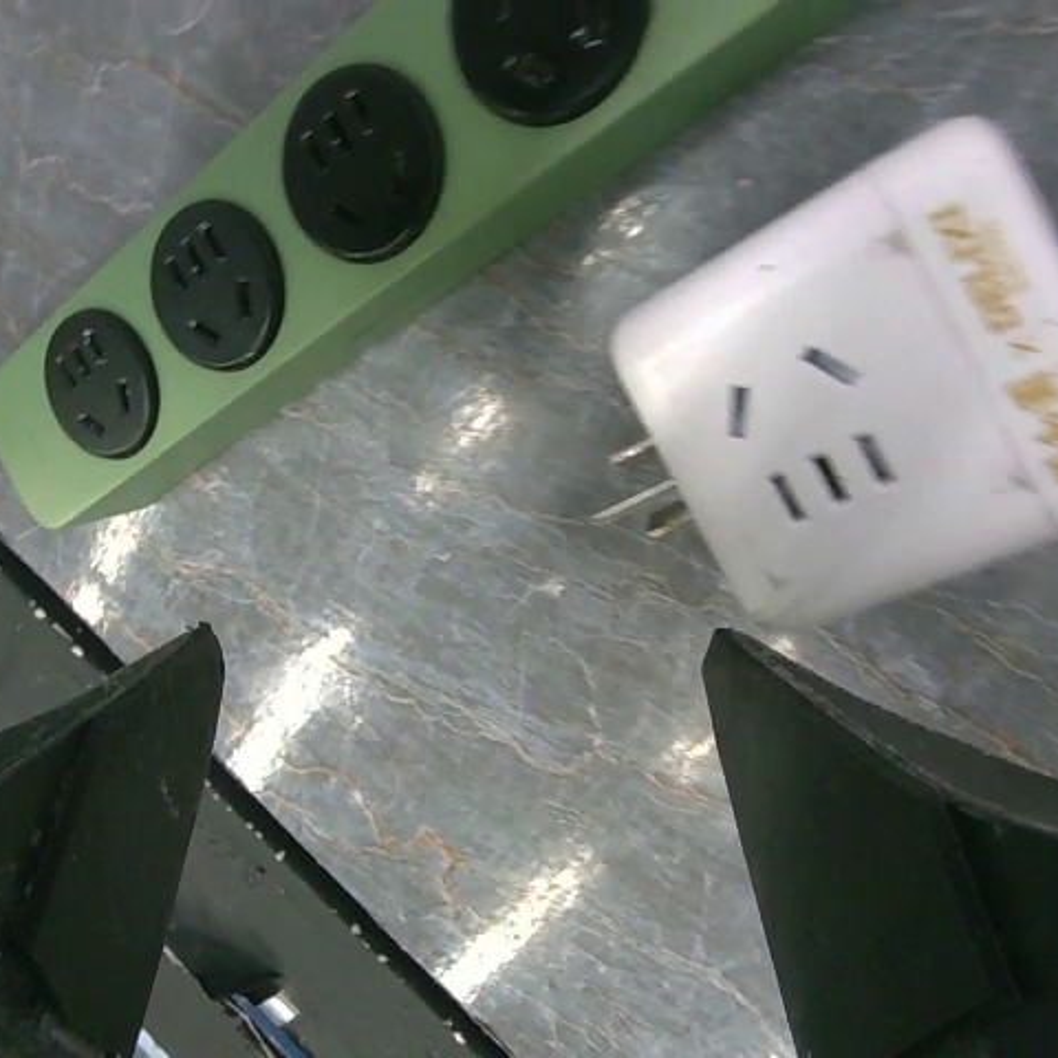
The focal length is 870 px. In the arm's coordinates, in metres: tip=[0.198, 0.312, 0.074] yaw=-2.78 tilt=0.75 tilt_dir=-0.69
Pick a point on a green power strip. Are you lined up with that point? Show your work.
Green power strip: at (104, 413)
Where the gripper would land, going straight down: (575, 563)
Gap right in the picture: about -0.111 m
Gap up in the picture: about 0.034 m
Picture right, in the arm's axes = (cos(yaw), sin(yaw)) = (cos(-2.78), sin(-2.78)) = (-0.935, -0.354)
Picture up, in the arm's axes = (-sin(yaw), cos(yaw)) = (0.354, -0.935)
Move = gap right * picture right + gap up * picture up = -0.111 * (-0.935, -0.354) + 0.034 * (0.354, -0.935) = (0.116, 0.008) m
Target = tip + move = (0.198, 0.312) + (0.116, 0.008) = (0.314, 0.320) m
Length of the move = sqrt(0.116^2 + 0.008^2) = 0.116 m
Lined up (within 0.02 m)? 0.116 >= 0.02, so no
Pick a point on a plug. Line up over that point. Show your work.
Plug: at (887, 397)
Where the gripper would land, going straight down: (575, 563)
Gap right in the picture: about 0.063 m
Gap up in the picture: about 0.045 m
Picture right, in the arm's axes = (cos(yaw), sin(yaw)) = (cos(-2.78), sin(-2.78)) = (-0.935, -0.354)
Picture up, in the arm's axes = (-sin(yaw), cos(yaw)) = (0.354, -0.935)
Move = gap right * picture right + gap up * picture up = 0.063 * (-0.935, -0.354) + 0.045 * (0.354, -0.935) = (-0.043, -0.064) m
Target = tip + move = (0.198, 0.312) + (-0.043, -0.064) = (0.155, 0.248) m
Length of the move = sqrt((-0.043)^2 + (-0.064)^2) = 0.077 m
Already lined up (within 0.02 m)? 0.077 >= 0.02, so no
